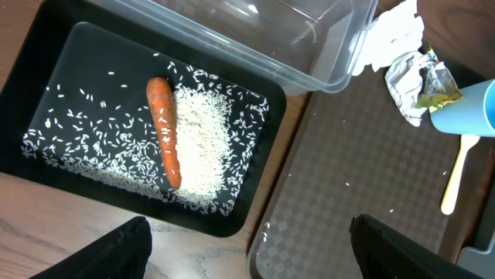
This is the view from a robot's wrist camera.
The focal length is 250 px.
### Suppose you tipped the photo onto its side so its top edge faced right. Which of the carrot or the wrapper would sit nearer the right edge?
The wrapper.

### Which half of the picture would contain the wrapper, right or left, after a flip that keeps the left and right edges where they are?
Right.

### Trimming one side off the image so that the wrapper is cut out, which side goes, the right or left?
Right.

### Which side of the cup, left or right in the camera view, faces away from the carrot?
Right.

### Reading the scene left to right like a line of text, which comes first, the carrot or the cup?
The carrot.

